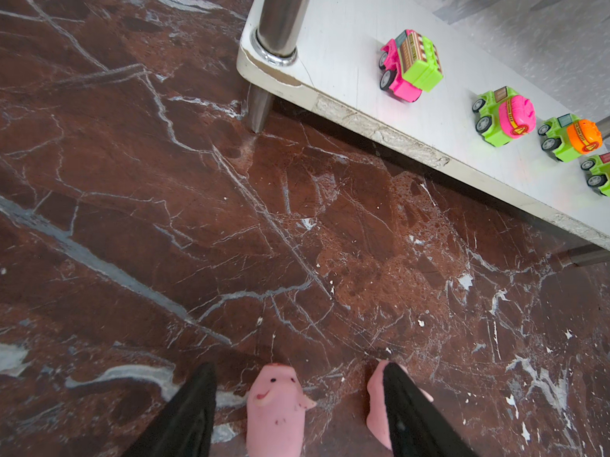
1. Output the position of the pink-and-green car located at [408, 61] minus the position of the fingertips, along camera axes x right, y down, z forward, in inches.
(2.8, -6.2, 3.2)
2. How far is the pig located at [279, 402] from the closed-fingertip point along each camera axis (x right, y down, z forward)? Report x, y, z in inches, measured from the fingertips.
(-0.4, 1.3, 1.6)
